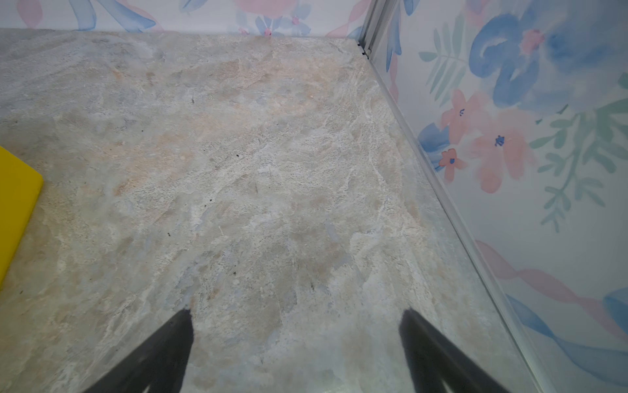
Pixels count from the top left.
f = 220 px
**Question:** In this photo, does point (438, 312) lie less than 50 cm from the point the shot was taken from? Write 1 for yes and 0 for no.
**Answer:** 1

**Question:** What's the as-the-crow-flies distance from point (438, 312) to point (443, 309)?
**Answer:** 0.7 cm

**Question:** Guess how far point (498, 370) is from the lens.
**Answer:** 20.8 cm

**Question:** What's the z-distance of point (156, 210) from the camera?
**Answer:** 23.2 cm

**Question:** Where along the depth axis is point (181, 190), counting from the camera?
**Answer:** 24.7 cm

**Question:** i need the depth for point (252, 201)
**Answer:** 25.2 cm

